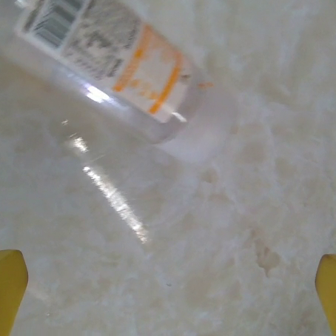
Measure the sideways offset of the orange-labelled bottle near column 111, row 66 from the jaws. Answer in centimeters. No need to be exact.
3 cm to the left.
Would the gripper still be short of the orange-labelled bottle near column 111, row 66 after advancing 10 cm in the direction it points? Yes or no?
No.
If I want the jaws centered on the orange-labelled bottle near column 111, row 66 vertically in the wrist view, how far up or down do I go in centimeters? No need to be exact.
5 cm up.
